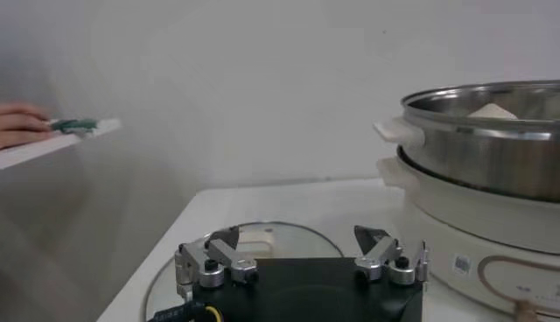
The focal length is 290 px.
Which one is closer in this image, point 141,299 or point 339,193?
point 141,299

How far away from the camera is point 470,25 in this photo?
0.578 metres

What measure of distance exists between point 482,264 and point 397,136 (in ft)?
0.523

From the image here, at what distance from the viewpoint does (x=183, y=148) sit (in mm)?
705

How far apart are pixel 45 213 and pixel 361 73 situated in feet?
3.001

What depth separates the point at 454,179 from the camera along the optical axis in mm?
296

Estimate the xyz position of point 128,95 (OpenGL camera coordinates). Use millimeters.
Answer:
(-361, 159, -668)

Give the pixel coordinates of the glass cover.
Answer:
(263,241)

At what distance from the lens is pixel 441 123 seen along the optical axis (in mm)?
297

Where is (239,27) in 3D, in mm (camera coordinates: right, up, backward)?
(-92, 286, -603)

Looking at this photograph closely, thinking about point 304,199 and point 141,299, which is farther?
point 304,199

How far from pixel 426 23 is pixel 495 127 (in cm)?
42.5

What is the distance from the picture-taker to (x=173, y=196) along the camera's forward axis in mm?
754

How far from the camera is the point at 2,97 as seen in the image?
68.3 cm

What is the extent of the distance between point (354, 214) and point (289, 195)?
16.0 centimetres

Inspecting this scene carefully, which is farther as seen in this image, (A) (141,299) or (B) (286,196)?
(B) (286,196)

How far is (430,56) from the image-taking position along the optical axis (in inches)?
23.69

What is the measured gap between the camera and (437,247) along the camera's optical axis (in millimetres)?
339
